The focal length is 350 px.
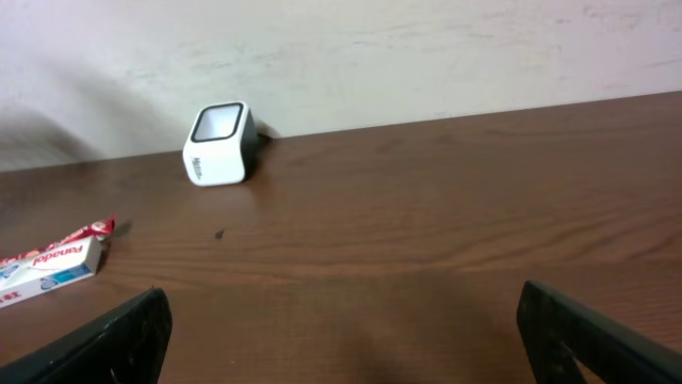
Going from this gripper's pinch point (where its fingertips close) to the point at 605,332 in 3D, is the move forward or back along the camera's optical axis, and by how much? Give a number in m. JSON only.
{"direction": "back", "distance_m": 0.029}

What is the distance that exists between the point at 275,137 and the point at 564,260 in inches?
18.96

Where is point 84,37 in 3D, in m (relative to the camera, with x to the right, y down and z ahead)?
(-0.414, -0.249, 0.560)

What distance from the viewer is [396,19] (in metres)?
0.515

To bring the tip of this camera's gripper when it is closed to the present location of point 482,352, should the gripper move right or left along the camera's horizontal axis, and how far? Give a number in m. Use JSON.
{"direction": "right", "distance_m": 0.102}

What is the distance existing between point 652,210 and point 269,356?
0.381 metres

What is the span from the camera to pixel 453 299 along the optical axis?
0.283 m

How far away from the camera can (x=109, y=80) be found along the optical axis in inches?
23.45

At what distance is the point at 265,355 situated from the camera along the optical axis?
0.267 meters

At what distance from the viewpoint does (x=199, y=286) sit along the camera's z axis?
0.343m

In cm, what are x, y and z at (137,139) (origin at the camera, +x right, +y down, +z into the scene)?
(-38.0, -9.7, 65.4)

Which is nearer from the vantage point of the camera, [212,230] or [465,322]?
[465,322]

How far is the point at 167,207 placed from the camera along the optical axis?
48.5 cm

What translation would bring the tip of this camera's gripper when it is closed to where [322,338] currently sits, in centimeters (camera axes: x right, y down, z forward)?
(-1.2, 8.2, 17.8)

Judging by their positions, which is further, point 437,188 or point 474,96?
point 474,96

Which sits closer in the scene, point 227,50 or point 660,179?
point 660,179

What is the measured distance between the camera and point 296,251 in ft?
1.199

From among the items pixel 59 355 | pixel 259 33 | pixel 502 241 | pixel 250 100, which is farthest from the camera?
pixel 250 100

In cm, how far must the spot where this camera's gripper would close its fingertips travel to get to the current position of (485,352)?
19.7

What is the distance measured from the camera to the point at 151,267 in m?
0.378

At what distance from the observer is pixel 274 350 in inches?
10.64

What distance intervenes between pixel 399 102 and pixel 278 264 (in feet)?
1.177

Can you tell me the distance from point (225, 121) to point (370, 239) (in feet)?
0.993

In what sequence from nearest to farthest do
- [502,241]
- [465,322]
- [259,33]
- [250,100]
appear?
1. [465,322]
2. [502,241]
3. [259,33]
4. [250,100]

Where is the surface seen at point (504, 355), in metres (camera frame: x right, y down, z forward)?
(0.116, 0.115, 0.238)

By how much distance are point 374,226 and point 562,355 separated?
0.298 m

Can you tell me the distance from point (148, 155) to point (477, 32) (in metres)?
0.616
